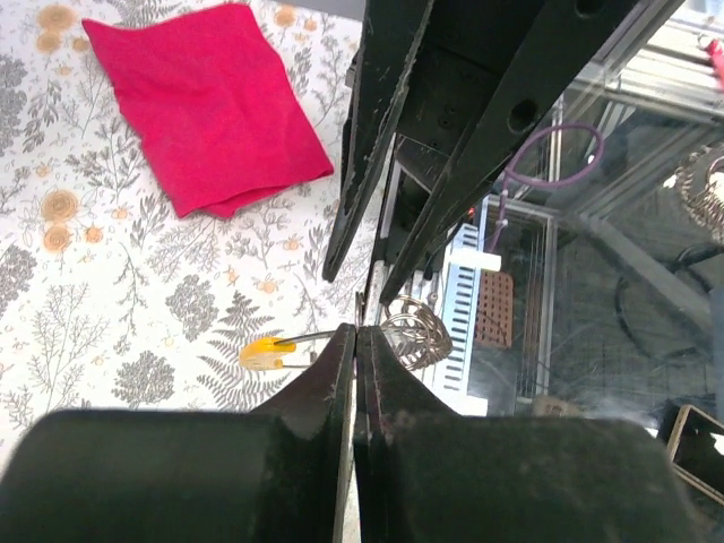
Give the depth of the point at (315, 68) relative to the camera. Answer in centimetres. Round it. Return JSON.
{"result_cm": 60}

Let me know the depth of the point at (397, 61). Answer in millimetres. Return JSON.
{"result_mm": 133}

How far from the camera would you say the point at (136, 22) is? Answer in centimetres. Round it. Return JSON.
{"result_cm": 59}

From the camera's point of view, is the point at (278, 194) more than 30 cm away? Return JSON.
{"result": true}

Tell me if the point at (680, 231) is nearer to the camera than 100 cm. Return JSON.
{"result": true}

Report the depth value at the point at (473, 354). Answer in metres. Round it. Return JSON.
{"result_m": 0.51}

